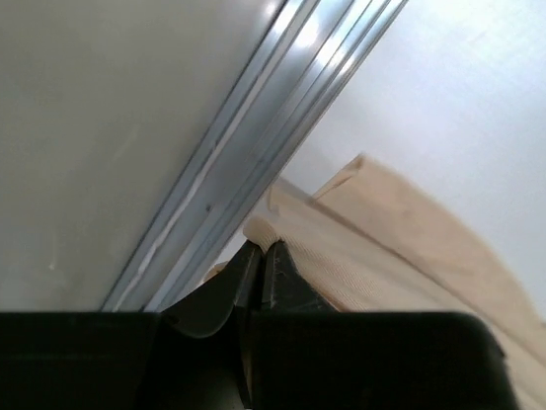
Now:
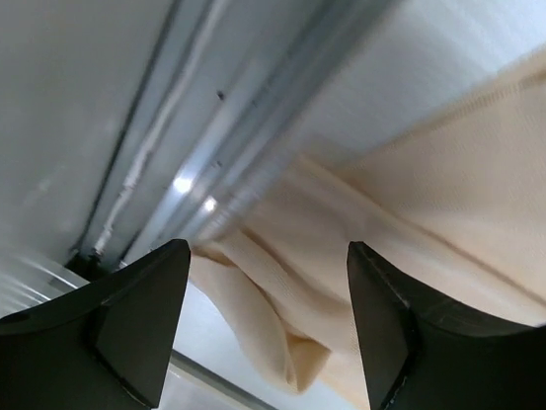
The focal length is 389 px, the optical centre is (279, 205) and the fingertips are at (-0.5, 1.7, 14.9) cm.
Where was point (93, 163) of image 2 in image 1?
[116, 262]
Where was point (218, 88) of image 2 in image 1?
[208, 202]
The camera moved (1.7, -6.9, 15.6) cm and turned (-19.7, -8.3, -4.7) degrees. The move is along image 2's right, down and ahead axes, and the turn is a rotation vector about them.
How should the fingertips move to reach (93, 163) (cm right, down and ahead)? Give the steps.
Same point in image 1: (116, 262)
Lens distortion: small
Without the rotation = (116, 262) rotated by (19.7, 8.3, 4.7) degrees = (179, 116)
Parallax in x = 179 - 93 = 86 px
Pixels from centre = 179 - 279 = -100 px
Depth = (focal length * move right - pixels from centre * move ahead) / parallax = (389 * 1.7 - (-100) * 15.6) / 86 = (661.3 - (-1560)) / 86 = 2221.3 / 86 = 25.8 cm
Right of the camera: about -12.5 cm
Down from the camera: about -2.8 cm
From the fingertips = (right, down, depth) - fingertips = (-12.5, -2.8, 25.8) - (-0.5, 1.7, 14.9) = (-12.0, -4.5, 10.9) cm
Is that point where the fingertips would close? no
